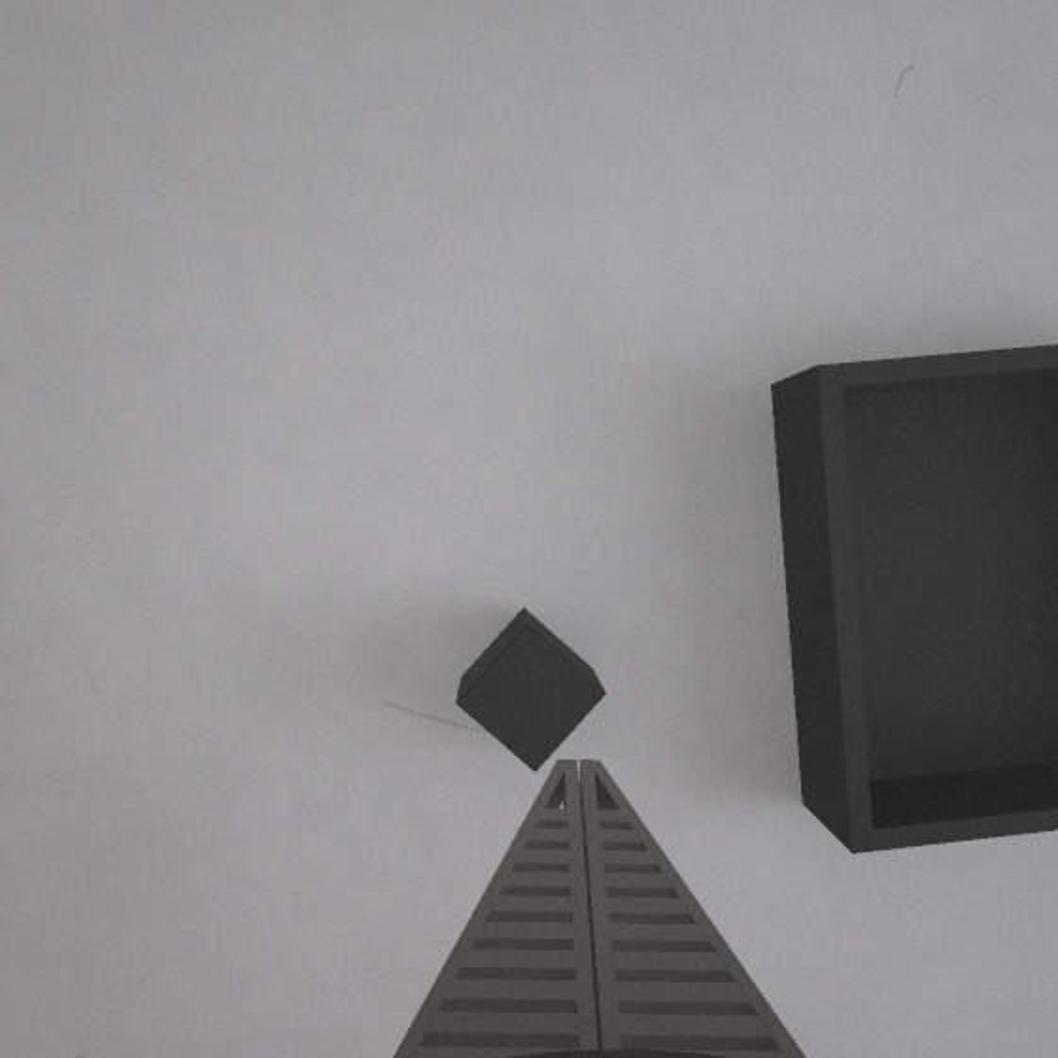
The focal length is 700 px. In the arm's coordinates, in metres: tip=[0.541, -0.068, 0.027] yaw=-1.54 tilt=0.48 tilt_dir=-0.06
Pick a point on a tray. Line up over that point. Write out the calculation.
Tray: at (924, 594)
Spot straight below the gripper: (558, 708)
Gap right in the picture ≈ 0.114 m
Gap up in the picture ≈ 0.028 m
Picture right, in the arm's axes = (cos(yaw), sin(yaw)) = (cos(-1.54), sin(-1.54)) = (0.031, -1.000)
Picture up, in the arm's axes = (-sin(yaw), cos(yaw)) = (1.000, 0.031)
Move = gap right × picture right + gap up × picture up = 0.114 × (0.031, -1.000) + 0.028 × (1.000, 0.031) = (0.032, -0.113) m
Target = tip + move = (0.541, -0.068) + (0.032, -0.113) = (0.573, -0.181) m
Length of the move = √(0.032² + (-0.113)²) = 0.117 m
Lined up to begin with (within 0.02 m)? 0.117 ≥ 0.02, so no
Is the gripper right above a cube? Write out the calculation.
Cube: at (529, 690)
Spot straight below the gripper: (558, 708)
Gap right in the picture ≈ -0.007 m
Gap up in the picture ≈ 0.004 m
Picture right, in the arm's axes = (cos(yaw), sin(yaw)) = (cos(-1.54), sin(-1.54)) = (0.031, -1.000)
Picture up, in the arm's axes = (-sin(yaw), cos(yaw)) = (1.000, 0.031)
Move = gap right × picture right + gap up × picture up = -0.007 × (0.031, -1.000) + 0.004 × (1.000, 0.031) = (0.004, 0.007) m
Target = tip + move = (0.541, -0.068) + (0.004, 0.007) = (0.545, -0.061) m
Length of the move = √(0.004² + 0.007²) = 0.008 m
Lined up (within 0.02 m)? 0.008 < 0.02, so yes
